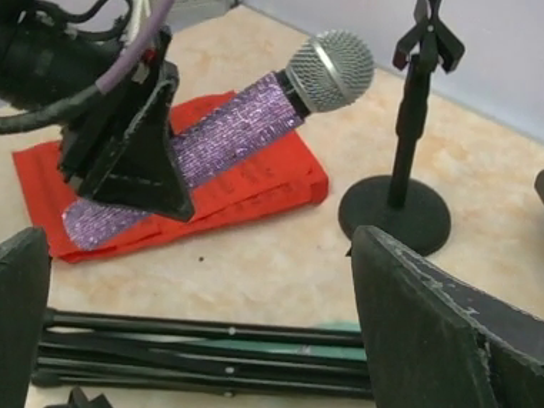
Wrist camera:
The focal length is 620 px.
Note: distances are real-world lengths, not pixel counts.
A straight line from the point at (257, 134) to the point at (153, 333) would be 17.2 centimeters long.
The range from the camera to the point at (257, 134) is 40.0 centimeters.
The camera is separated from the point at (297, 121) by 40.1 centimeters.
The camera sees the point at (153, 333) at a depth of 46.2 centimeters.
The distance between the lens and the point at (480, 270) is 59.9 centimeters.
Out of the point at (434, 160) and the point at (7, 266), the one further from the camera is the point at (434, 160).
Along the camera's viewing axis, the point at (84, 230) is 42.6 centimeters out.
